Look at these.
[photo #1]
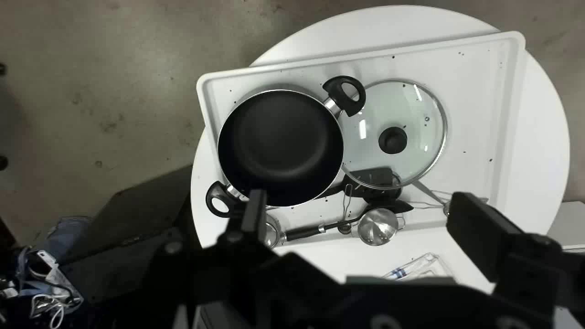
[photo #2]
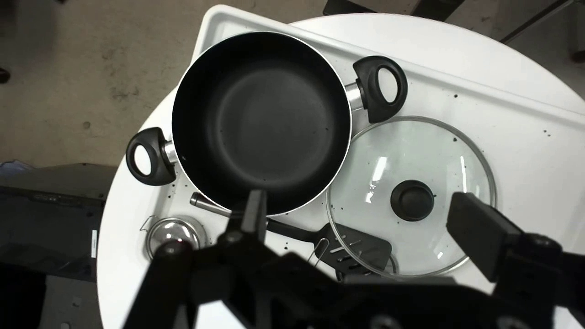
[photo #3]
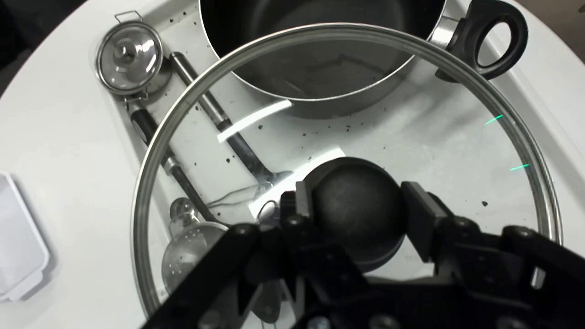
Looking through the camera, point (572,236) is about 36 centimetres away.
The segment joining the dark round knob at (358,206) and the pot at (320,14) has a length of 36 centimetres.
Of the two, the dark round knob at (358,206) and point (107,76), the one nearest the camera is the dark round knob at (358,206).
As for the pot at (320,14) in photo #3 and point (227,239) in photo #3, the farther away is the pot at (320,14) in photo #3.
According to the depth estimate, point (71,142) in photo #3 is 49 centimetres from the camera.
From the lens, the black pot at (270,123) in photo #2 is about 56 centimetres away.
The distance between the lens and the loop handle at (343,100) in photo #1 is 60 centimetres.
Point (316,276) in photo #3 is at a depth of 9 centimetres.
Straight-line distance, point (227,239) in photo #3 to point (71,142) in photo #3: 48 centimetres.
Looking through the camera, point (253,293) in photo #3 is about 12 centimetres away.
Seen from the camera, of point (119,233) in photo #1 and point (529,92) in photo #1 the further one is point (119,233) in photo #1.
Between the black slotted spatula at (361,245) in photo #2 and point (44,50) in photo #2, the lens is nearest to the black slotted spatula at (361,245) in photo #2.
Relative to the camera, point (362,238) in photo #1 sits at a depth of 80 centimetres.
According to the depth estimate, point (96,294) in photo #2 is 101 centimetres from the camera.
